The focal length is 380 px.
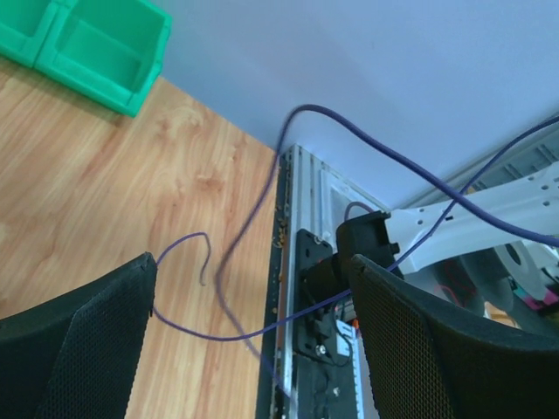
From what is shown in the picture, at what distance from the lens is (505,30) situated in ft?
1.943

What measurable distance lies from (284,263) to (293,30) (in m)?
0.362

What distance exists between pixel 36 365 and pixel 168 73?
65.4 cm

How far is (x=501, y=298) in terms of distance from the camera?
82.2cm

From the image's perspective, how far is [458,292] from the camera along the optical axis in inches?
33.08

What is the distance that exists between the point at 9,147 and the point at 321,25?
46.5 centimetres

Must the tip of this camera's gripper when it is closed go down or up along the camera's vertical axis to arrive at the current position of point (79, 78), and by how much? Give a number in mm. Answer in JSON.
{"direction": "up", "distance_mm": 171}

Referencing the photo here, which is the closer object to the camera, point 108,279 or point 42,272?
point 108,279

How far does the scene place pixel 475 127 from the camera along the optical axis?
2.343 ft

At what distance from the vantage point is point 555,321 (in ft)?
10.179

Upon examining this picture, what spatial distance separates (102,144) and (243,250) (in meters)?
0.221

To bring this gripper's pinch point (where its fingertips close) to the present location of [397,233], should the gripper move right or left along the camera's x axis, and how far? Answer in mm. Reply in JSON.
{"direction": "right", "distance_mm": 145}

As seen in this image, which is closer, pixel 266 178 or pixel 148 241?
pixel 148 241

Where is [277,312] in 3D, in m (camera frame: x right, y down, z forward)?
(-0.004, 0.133, 0.484)

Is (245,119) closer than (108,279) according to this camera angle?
No

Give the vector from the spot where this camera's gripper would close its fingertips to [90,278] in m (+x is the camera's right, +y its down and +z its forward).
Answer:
(-0.170, 0.046, 0.200)

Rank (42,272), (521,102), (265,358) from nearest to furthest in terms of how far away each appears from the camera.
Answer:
(42,272) → (265,358) → (521,102)

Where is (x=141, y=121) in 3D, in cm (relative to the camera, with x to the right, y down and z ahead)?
(-19.0, -12.0, 50.3)

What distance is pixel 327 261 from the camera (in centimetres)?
50.2

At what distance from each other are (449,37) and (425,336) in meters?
0.637

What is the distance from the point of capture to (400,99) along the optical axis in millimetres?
679

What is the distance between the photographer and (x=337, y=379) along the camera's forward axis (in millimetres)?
483

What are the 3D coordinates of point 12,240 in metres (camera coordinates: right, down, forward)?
(-0.240, 0.028, 0.319)

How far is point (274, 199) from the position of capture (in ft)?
1.997

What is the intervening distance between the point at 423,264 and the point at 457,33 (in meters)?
0.387

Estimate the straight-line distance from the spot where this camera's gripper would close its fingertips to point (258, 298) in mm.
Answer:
339

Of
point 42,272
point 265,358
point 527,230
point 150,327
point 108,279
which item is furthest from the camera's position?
point 265,358
